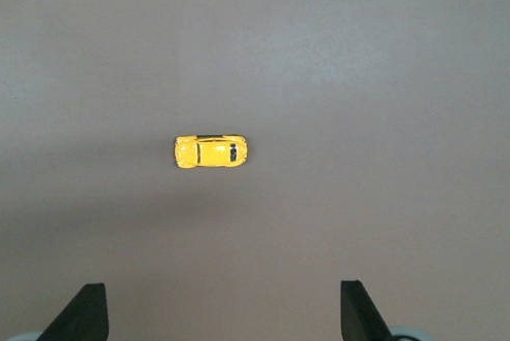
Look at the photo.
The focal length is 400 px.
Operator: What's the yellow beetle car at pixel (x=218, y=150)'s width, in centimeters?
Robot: roughly 4.4 centimeters
